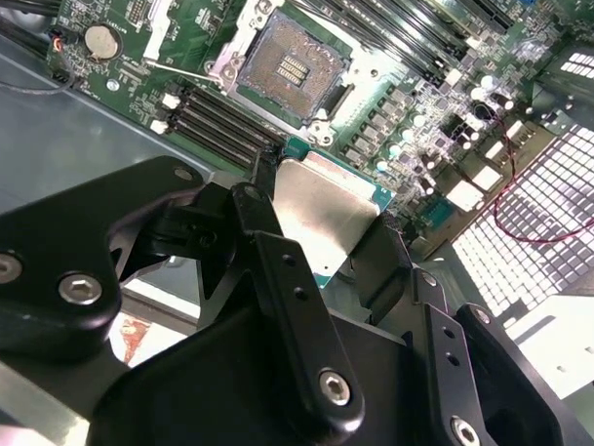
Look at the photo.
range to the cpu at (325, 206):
0.150 meters
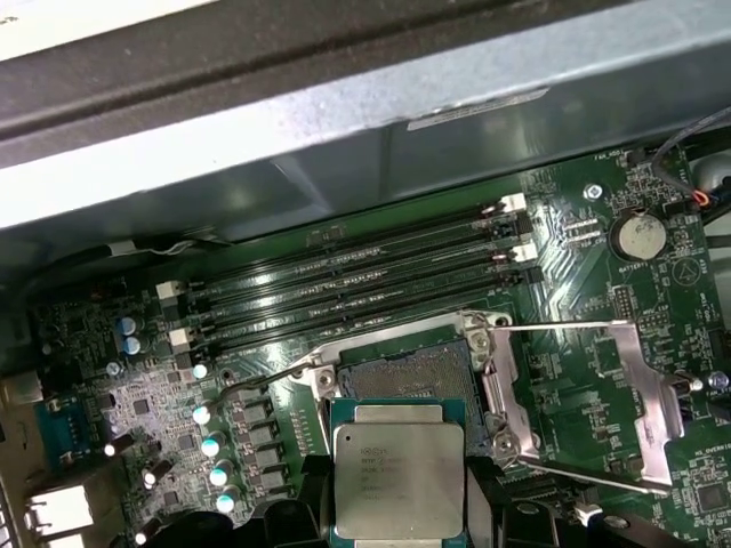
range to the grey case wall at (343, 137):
0.054 meters
